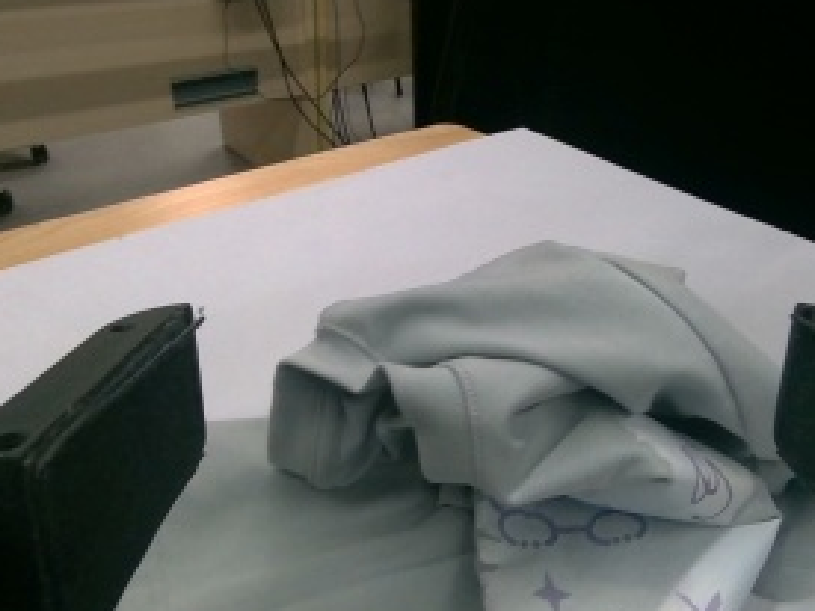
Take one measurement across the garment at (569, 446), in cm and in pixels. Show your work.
True size: about 13.7 cm
Opposite edges: (386, 295), (745, 591)
Size in pixels = sqrt((745 - 386)^2 + (591 - 295)^2) = 465 px
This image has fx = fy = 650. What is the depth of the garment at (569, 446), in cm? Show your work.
Distance = focal length * true size / size in pixels = 650 * 13.7 / 465 = 19.2 cm
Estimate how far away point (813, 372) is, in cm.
8.7
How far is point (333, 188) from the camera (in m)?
0.507
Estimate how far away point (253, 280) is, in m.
0.394
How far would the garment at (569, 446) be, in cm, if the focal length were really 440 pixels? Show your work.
Distance = focal length * true size / size in pixels = 440 * 13.7 / 465 = 13.0 cm
